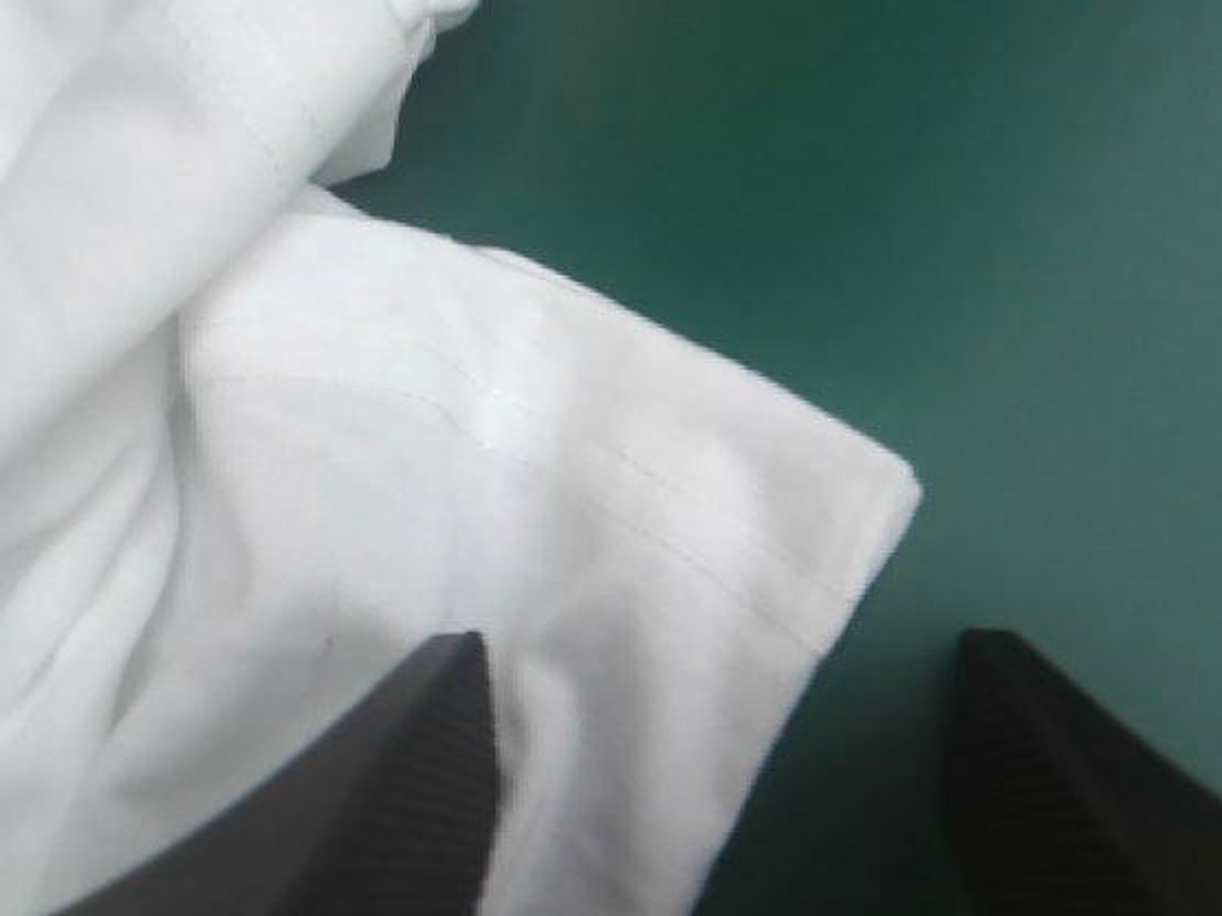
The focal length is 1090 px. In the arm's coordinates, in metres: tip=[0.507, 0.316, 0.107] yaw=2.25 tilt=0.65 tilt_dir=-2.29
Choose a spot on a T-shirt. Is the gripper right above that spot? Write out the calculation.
T-shirt: pixel (553, 520)
Spot straight below the gripper: (714, 710)
Error right in the picture ~ -0.019 m
Error up in the picture ~ 0.022 m
Picture right, in the arm's axes = (cos(yaw), sin(yaw)) = (cos(2.25), sin(2.25)) = (-0.628, 0.778)
Picture up, in the arm's axes = (-sin(yaw), cos(yaw)) = (-0.778, -0.628)
Move = error right * picture right + error up * picture up = -0.019 * (-0.628, 0.778) + 0.022 * (-0.778, -0.628) = (-0.005, -0.029) m
Target = tip + move = (0.507, 0.316) + (-0.005, -0.029) = (0.502, 0.287) m
Length of the move = sqrt((-0.005)**2 + (-0.029)**2) = 0.029 m
Lined up (within 0.02 m)? 0.029 >= 0.02, so no
